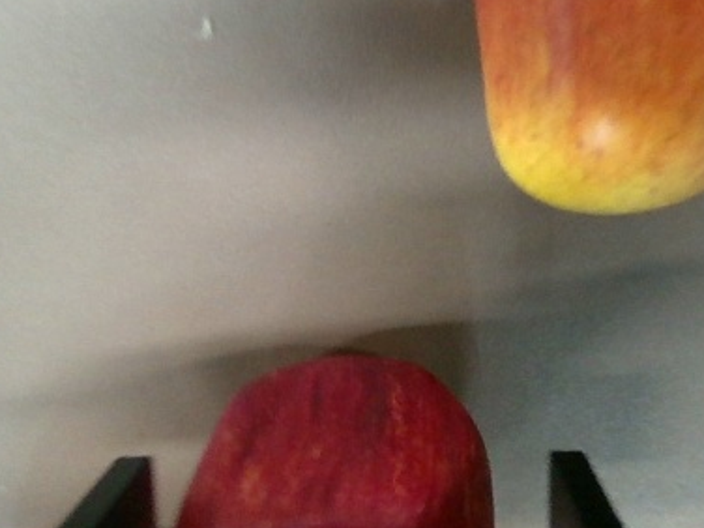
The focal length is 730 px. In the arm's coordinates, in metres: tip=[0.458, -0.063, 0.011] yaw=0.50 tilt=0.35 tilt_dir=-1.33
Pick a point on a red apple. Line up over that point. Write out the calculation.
Red apple: at (332, 502)
Where the gripper would land: (355, 475)
Error right in the picture ≈ 0.002 m
Error up in the picture ≈ 0.024 m (measured in the arm's xy plane; from this camera angle, the point appears below the landing spot)
Picture right, in the arm's axes = (cos(yaw), sin(yaw)) = (cos(0.50), sin(0.50)) = (0.878, 0.479)
Picture up, in the arm's axes = (-sin(yaw), cos(yaw)) = (-0.479, 0.878)
Move = error right · picture right + error up · picture up = 0.002 · (0.878, 0.479) + 0.024 · (-0.479, 0.878) = (-0.010, 0.022) m
New position = tip + move = (0.458, -0.063) + (-0.010, 0.022) = (0.448, -0.041) m
Distance to move = √((-0.010)² + 0.022²) = 0.024 m
Lined up before moving (within 0.02 m)? 0.024 ≥ 0.02, so no
